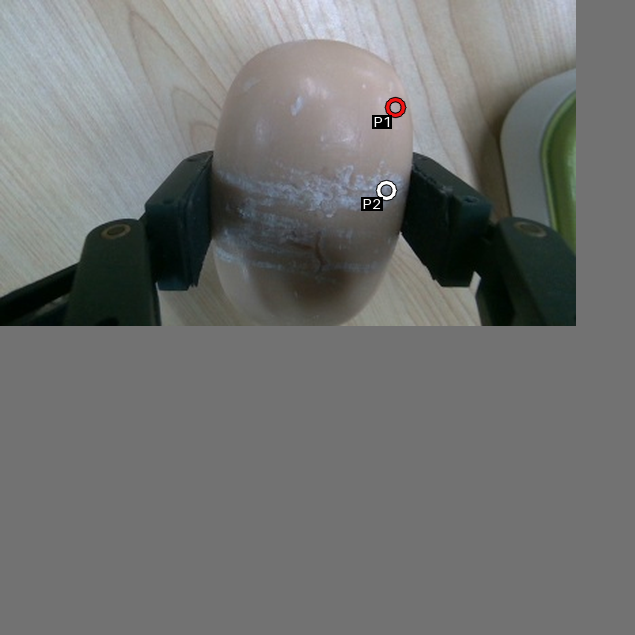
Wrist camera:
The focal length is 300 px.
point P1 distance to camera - 8 centimetres
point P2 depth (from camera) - 8 centimetres
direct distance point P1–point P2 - 2 centimetres
